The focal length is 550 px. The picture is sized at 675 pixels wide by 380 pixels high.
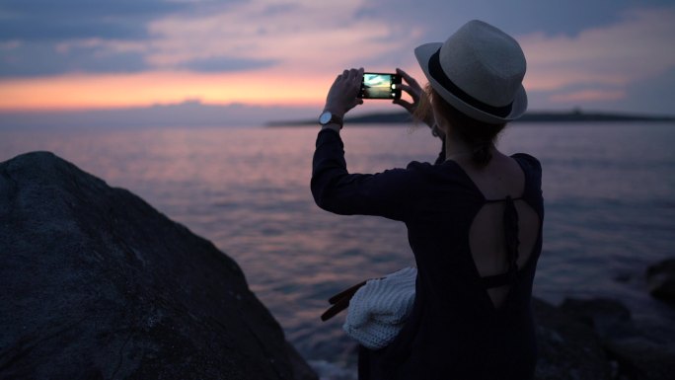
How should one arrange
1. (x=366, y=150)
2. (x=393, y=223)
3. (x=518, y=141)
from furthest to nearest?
(x=518, y=141), (x=366, y=150), (x=393, y=223)

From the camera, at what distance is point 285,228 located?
16.2 metres

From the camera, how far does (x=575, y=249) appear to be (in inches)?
552

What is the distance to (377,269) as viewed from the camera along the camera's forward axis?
1168 centimetres

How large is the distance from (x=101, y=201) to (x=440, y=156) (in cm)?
243

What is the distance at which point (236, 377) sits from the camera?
3.21 m

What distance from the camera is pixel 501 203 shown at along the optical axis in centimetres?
209

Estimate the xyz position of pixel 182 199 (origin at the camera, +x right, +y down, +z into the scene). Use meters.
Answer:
(-6.34, 0.40, 22.55)

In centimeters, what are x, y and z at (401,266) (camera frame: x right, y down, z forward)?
(138, 164, 1195)

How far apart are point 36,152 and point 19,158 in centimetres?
12

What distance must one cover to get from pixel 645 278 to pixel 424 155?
35.8 meters

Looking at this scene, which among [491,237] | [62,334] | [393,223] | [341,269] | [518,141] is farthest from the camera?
[518,141]

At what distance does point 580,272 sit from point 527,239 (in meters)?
11.0

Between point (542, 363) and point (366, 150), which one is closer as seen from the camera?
point (542, 363)

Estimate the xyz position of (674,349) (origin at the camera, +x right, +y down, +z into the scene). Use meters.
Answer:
(3.72, 1.76, 6.10)

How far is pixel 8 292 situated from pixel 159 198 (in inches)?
810

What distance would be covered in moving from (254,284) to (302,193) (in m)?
13.6

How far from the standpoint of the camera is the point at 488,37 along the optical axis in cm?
216

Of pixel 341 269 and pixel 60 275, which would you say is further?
pixel 341 269

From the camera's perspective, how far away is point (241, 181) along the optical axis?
96.4 ft

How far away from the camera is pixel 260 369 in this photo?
3.59 meters

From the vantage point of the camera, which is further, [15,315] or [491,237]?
[15,315]

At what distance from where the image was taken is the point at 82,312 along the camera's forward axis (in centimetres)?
283
